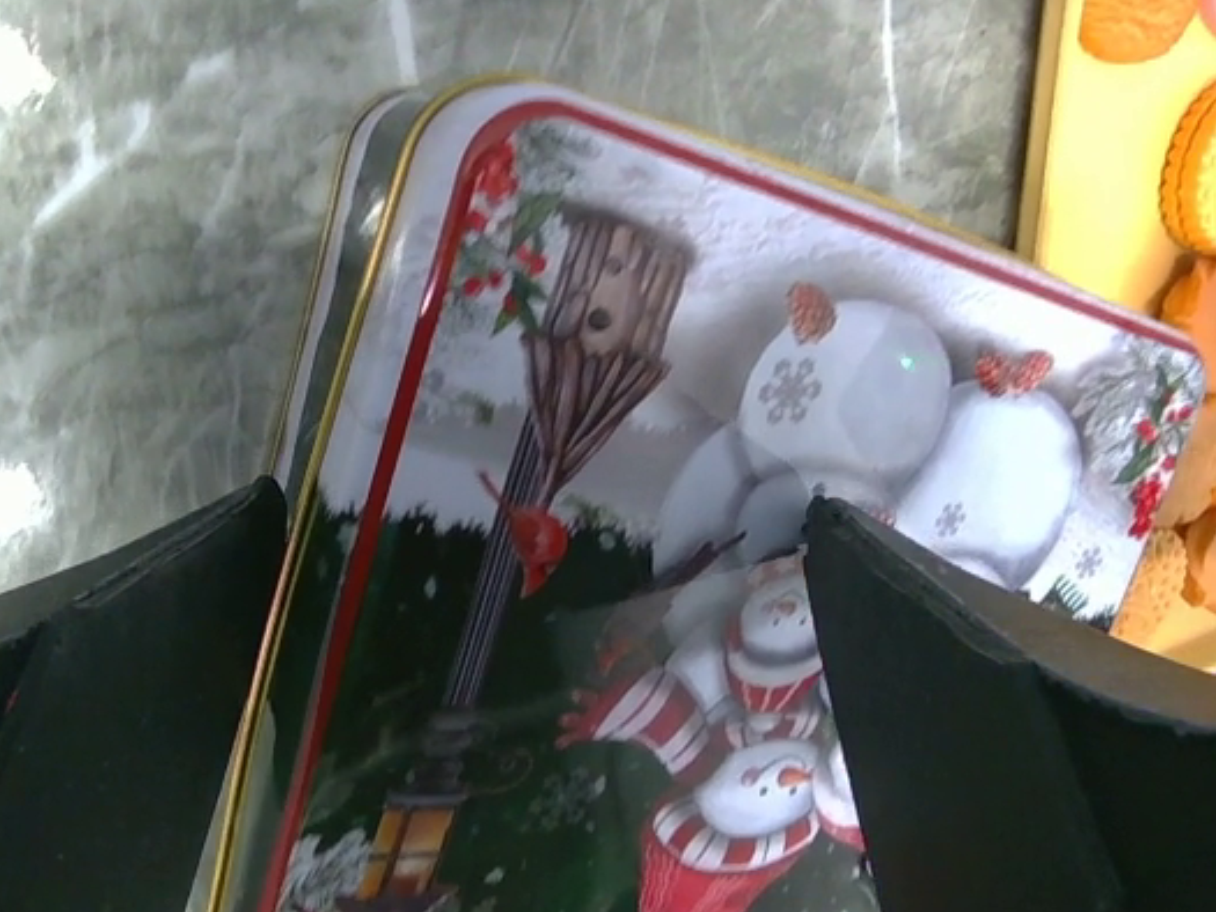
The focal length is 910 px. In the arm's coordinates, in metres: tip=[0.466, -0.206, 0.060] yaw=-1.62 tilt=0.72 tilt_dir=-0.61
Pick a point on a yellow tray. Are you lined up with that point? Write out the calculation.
Yellow tray: pixel (1103, 190)
Spot straight below the gripper: (542, 511)
Gap right in the image ≈ 0.175 m
Gap up in the image ≈ 0.048 m
Image right, in the arm's axes = (cos(yaw), sin(yaw)) = (cos(-1.62), sin(-1.62)) = (-0.049, -0.999)
Image up, in the arm's axes = (-sin(yaw), cos(yaw)) = (0.999, -0.049)
Move = gap right × image right + gap up × image up = 0.175 × (-0.049, -0.999) + 0.048 × (0.999, -0.049) = (0.039, -0.177) m
New position = tip + move = (0.466, -0.206) + (0.039, -0.177) = (0.505, -0.383) m
Distance to move = √(0.039² + (-0.177)²) = 0.181 m
Lined up (within 0.02 m)? 0.181 ≥ 0.02, so no
